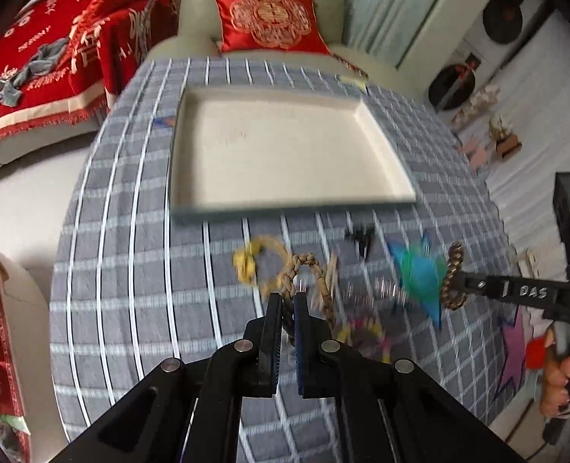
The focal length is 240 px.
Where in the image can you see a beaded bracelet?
[362, 329]

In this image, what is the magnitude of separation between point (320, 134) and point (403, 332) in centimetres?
28.4

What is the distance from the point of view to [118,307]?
0.170 metres

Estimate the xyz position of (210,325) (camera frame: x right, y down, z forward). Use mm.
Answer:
(-65, 81, 186)

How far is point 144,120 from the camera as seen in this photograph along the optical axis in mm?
269

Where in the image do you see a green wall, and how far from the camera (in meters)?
(286, 207), 0.223 meters

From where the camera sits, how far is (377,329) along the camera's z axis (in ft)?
0.698

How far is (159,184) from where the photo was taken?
0.233 meters

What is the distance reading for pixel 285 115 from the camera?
0.322m

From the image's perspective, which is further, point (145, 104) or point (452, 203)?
point (452, 203)

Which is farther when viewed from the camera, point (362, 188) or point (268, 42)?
point (268, 42)

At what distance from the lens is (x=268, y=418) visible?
6.20 inches

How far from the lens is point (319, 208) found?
0.782 feet

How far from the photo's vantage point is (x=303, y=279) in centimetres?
22.4

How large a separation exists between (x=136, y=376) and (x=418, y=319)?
304 millimetres

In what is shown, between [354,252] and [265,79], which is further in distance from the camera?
[265,79]

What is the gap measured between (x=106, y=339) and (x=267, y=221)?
0.664ft

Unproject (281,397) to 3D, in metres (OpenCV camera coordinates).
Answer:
(-0.004, 0.146, 0.169)

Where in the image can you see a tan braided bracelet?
(305,272)

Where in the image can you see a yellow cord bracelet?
(255,261)

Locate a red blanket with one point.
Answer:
(85, 73)
